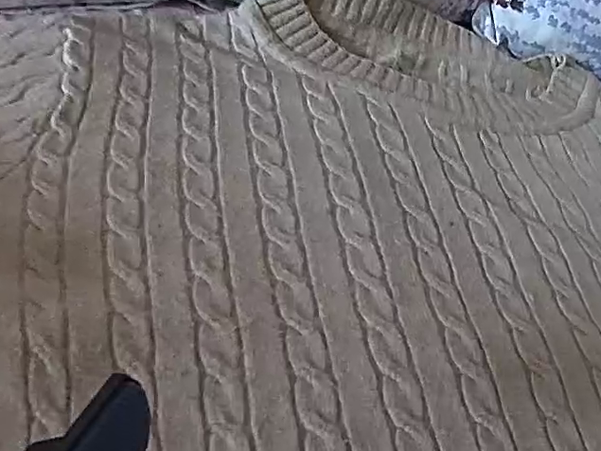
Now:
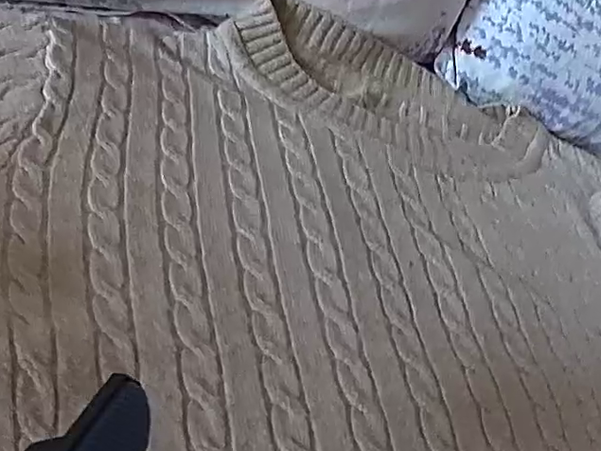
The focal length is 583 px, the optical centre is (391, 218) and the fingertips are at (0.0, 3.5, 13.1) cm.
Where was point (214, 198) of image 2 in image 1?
[238, 172]
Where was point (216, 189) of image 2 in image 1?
[240, 162]
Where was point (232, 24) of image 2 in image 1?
[253, 1]
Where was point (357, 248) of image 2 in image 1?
[392, 212]
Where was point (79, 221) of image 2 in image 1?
[97, 205]
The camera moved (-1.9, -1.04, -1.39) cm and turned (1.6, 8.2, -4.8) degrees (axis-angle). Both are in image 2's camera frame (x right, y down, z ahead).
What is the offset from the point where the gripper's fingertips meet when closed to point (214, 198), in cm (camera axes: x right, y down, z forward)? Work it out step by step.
Match in image 1: (238, 172)
Lens distortion: small
Corrected for the turn = (238, 172) rotated by (-1.6, -8.2, 4.8) degrees = (149, 170)
Disparity in x = 149 − 214 = -65 px
Pixels from centre = 149 − 391 = -242 px
Depth = (focal length × move right − pixels from centre × move ahead) ÷ disparity = (583 × (-1.9) − (-242) × (-1.39)) ÷ (-65) = (-1107.7 − 336.38) ÷ (-65) = -1444.08 ÷ (-65) = 22.2 cm
Right of the camera ≈ -7.0 cm
Down from the camera ≈ -0.8 cm
From the fingertips = (right, down, depth) − fingertips = (-7.0, -0.8, 22.2) − (0.0, 3.5, 13.1) = (-7.0, -4.3, 9.1) cm
Between the fingers? no
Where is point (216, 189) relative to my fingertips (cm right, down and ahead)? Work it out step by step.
Match in image 1: (240, 162)
Lens distortion: small
Corrected for the turn = (240, 162) rotated by (-1.6, -8.2, 4.8) degrees = (152, 159)
Disparity in x = 152 − 216 = -64 px
Pixels from centre = 152 − 391 = -239 px
Depth = (focal length × move right − pixels from centre × move ahead) ÷ disparity = (583 × (-1.9) − (-239) × (-1.39)) ÷ (-64) = (-1107.7 − 332.21) ÷ (-64) = -1439.91 ÷ (-64) = 22.5 cm
Right of the camera ≈ -7.0 cm
Down from the camera ≈ -1.2 cm
From the fingertips = (right, down, depth) − fingertips = (-7.0, -1.2, 22.5) − (0.0, 3.5, 13.1) = (-7.0, -4.7, 9.4) cm
Between the fingers? no
